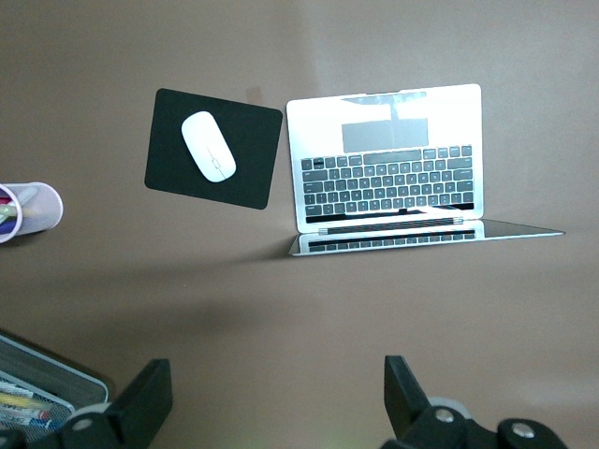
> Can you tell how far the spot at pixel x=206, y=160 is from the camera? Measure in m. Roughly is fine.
0.57 m
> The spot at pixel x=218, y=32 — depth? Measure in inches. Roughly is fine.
22 in
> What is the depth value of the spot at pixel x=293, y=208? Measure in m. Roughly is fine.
0.59 m
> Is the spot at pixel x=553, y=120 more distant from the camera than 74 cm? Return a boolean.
False
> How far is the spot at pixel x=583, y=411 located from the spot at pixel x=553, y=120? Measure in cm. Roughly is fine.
50 cm
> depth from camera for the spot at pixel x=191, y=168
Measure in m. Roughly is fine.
0.59 m
